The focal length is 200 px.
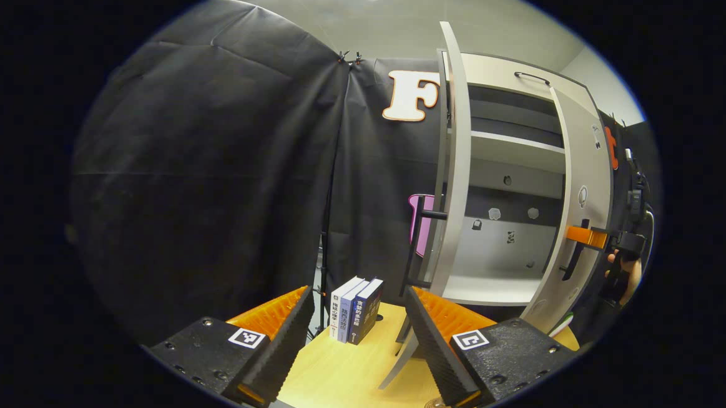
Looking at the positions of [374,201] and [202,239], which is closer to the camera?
[202,239]

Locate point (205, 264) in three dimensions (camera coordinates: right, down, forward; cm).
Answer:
(-38.9, 17.1, 35.6)

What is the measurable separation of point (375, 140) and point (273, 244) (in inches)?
22.64

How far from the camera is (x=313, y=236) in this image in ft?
2.264

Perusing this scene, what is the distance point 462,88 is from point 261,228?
1.919 ft

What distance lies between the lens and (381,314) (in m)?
0.735

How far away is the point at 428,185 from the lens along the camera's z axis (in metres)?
0.688

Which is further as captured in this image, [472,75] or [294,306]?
[472,75]

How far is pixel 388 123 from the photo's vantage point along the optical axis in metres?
0.722

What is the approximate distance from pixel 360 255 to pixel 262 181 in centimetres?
51.4

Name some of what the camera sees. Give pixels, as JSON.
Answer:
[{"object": "table", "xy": [338, 374]}]

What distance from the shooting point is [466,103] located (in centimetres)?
15.0

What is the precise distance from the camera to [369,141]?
0.757 metres

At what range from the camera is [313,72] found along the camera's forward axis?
0.552m

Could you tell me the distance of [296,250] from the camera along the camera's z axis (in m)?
0.661

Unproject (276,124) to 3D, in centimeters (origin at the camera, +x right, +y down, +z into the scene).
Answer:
(-24.6, -25.6, 48.7)

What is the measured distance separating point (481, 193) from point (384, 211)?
369mm

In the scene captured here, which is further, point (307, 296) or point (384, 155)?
point (384, 155)
